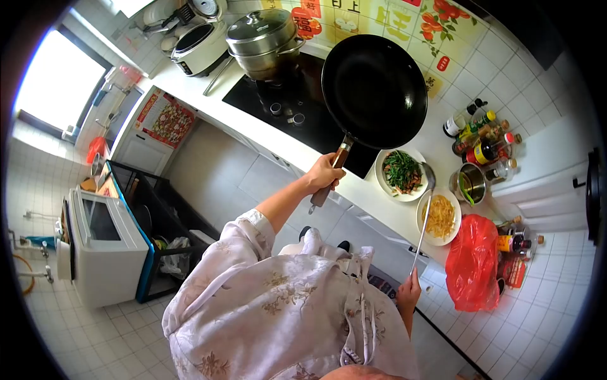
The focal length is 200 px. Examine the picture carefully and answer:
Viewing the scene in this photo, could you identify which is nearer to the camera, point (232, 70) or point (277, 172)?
point (232, 70)

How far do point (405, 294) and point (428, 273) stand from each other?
1001 millimetres

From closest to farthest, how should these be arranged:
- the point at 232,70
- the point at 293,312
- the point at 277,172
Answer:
1. the point at 293,312
2. the point at 232,70
3. the point at 277,172

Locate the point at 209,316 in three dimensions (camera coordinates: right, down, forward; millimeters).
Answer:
(-105, 132, 165)

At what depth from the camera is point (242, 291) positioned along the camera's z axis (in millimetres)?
223

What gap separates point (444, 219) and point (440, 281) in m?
0.72

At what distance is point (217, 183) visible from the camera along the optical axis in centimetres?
156.8

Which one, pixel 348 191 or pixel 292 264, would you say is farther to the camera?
pixel 348 191

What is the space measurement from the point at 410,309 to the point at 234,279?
465 millimetres

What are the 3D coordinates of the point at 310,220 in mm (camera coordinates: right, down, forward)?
(51, 183, 1475)

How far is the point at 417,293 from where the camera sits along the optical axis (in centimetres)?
40.8

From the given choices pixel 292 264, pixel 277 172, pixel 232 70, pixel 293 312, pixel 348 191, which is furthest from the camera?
pixel 277 172

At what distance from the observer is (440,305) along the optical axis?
2.589 ft

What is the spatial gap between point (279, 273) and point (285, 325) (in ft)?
0.34

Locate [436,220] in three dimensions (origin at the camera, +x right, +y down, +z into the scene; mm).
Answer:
(472, 83, 574)

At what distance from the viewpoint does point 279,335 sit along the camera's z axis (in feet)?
0.57

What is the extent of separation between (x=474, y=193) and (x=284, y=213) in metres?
0.76

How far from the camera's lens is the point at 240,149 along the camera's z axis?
1519 mm

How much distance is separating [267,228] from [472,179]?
0.79 meters

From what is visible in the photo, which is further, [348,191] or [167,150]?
[167,150]

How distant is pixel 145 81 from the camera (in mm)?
935

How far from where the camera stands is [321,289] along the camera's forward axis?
0.873 ft

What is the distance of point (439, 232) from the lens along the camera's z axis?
1.863 ft
